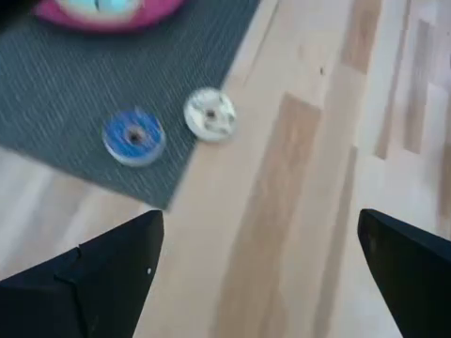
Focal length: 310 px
Q: Compared to 90 millimetres, is the tiny blue donut wider? Yes or no?
A: no
Q: What distance is the tiny blue donut from the camera at? In millimeters, please.
A: 260 millimetres
